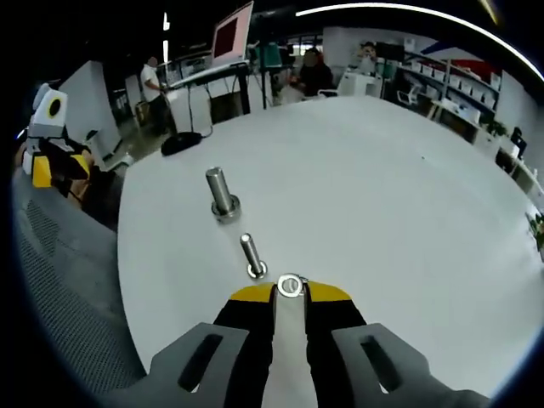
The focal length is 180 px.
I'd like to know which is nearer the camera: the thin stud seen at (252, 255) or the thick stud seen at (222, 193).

The thin stud.

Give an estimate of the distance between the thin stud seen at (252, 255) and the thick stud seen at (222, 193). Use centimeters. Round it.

9cm.

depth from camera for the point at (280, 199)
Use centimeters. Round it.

24cm.

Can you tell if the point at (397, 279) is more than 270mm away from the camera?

No.

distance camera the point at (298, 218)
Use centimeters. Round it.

22cm.

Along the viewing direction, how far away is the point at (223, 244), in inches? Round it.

8in.

